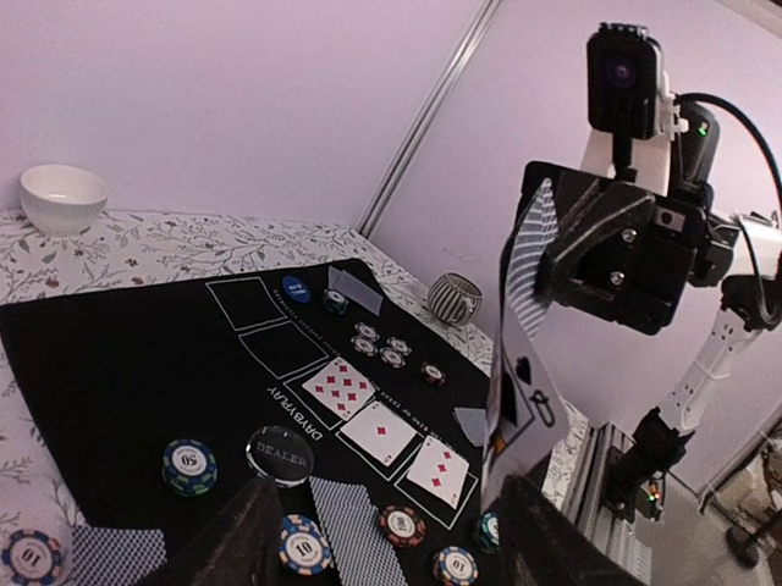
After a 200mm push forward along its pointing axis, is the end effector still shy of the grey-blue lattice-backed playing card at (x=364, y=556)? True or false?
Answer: False.
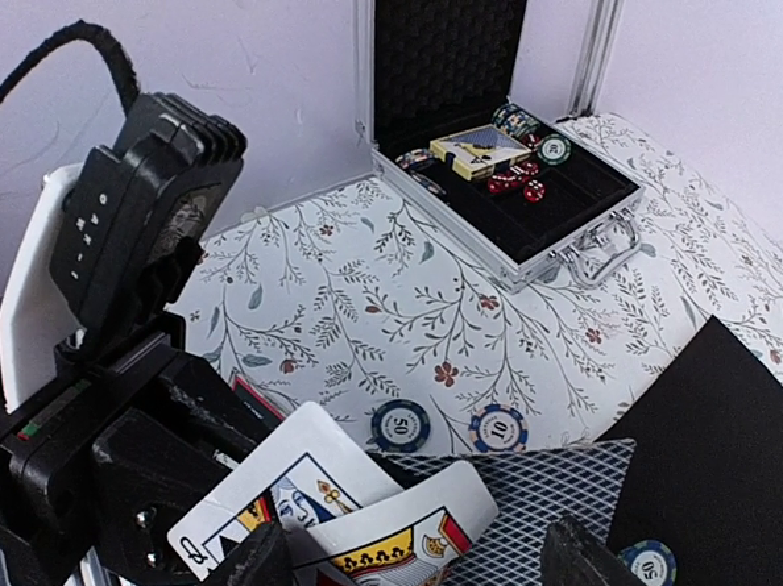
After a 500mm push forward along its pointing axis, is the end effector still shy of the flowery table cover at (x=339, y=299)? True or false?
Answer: False.
